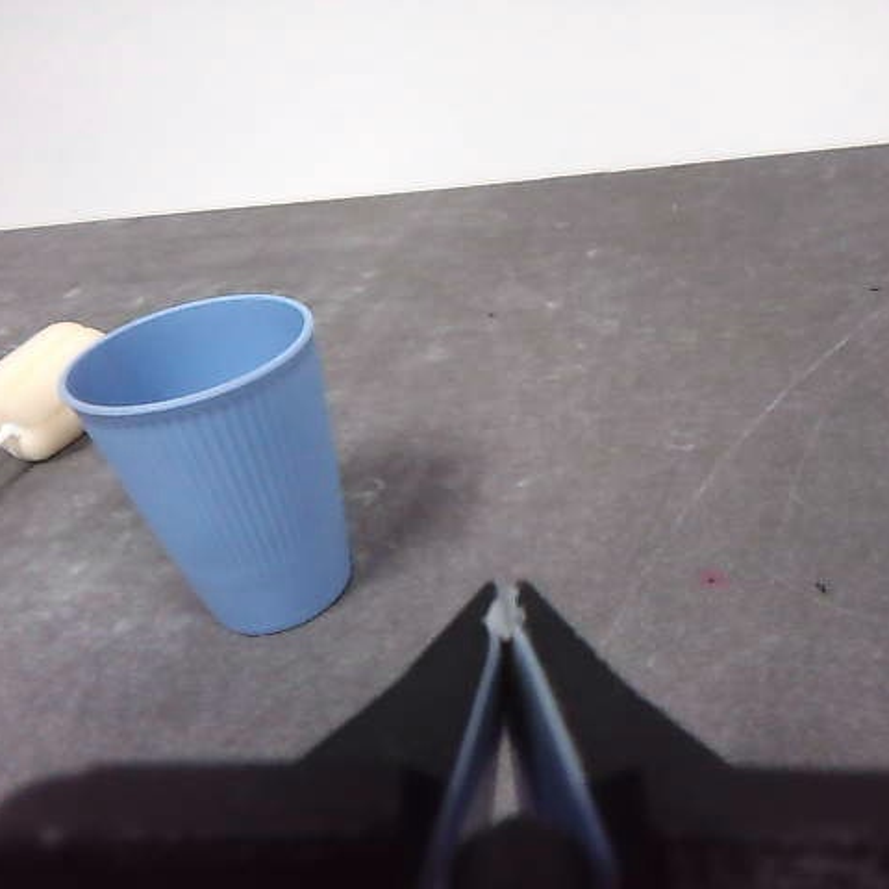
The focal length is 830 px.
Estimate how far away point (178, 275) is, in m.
0.674
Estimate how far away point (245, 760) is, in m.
0.264
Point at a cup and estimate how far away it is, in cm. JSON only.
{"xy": [225, 465], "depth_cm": 26.3}
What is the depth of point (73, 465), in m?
0.437
